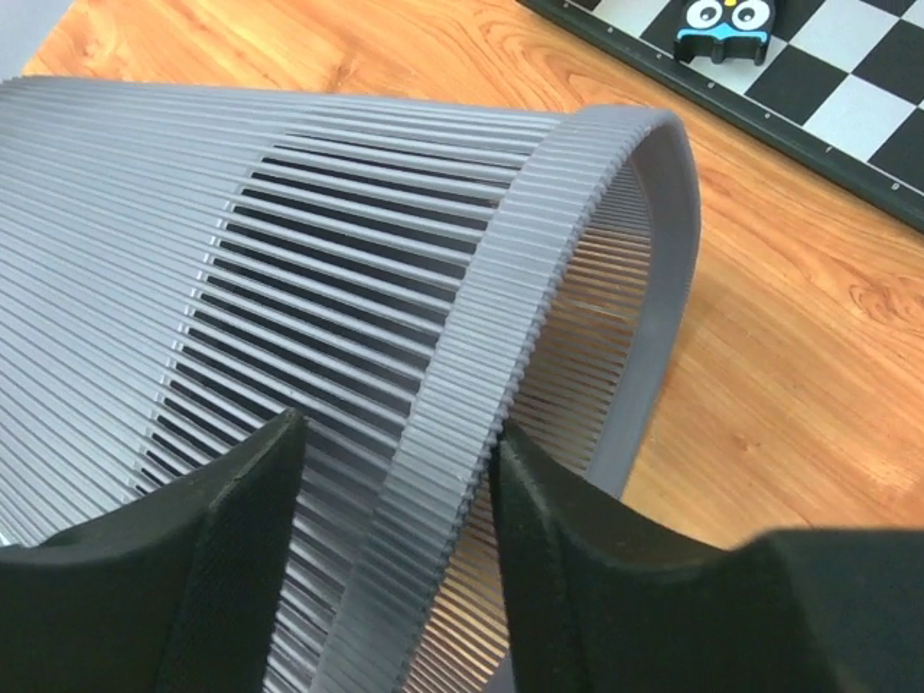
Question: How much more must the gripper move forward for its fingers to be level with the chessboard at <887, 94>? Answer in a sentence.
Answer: I'd say 0.216 metres.

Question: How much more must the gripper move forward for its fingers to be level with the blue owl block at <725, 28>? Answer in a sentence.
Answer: I'd say 0.259 metres.

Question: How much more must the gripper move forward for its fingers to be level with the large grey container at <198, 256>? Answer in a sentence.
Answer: I'd say 0.049 metres.

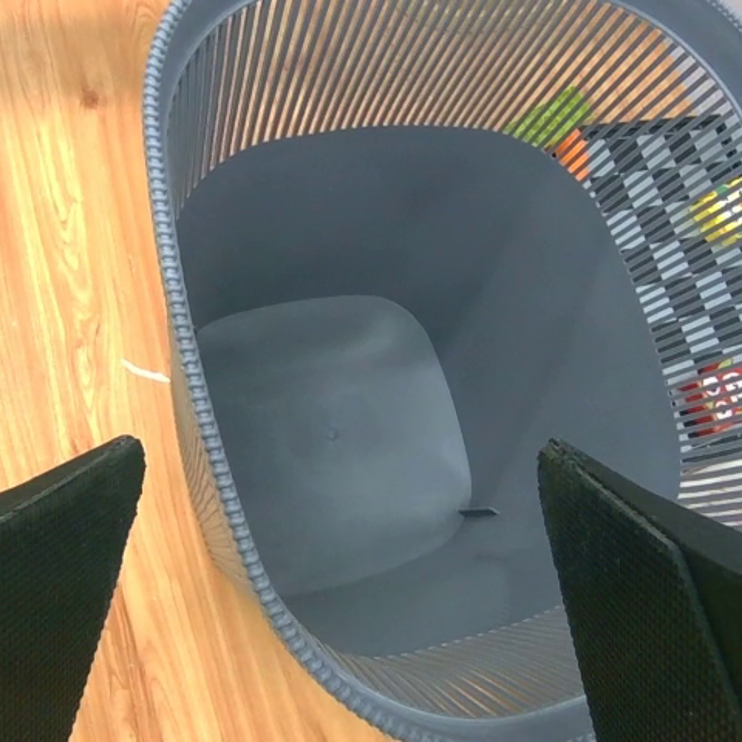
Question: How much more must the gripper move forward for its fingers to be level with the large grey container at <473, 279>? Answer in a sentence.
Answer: I'd say 0.245 metres.

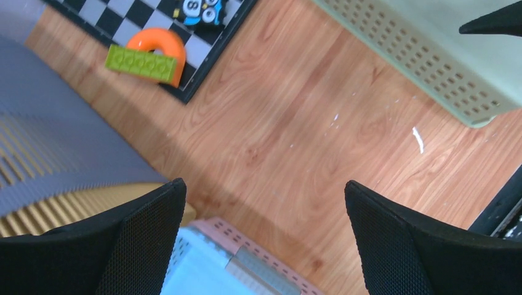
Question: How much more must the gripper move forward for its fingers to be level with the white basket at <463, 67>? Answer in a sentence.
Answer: I'd say 0.152 metres.

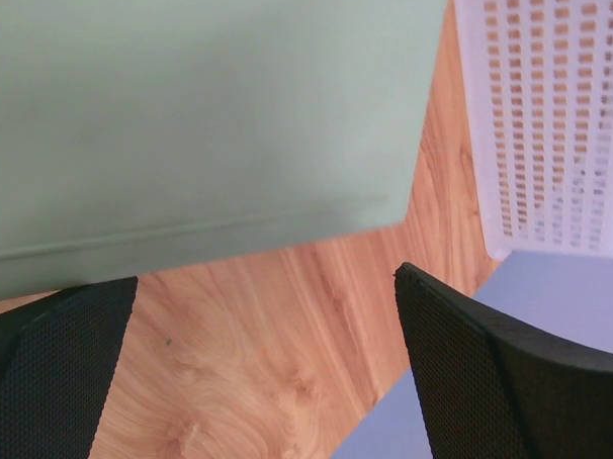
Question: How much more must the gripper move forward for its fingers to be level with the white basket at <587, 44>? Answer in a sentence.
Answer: I'd say 0.179 metres.

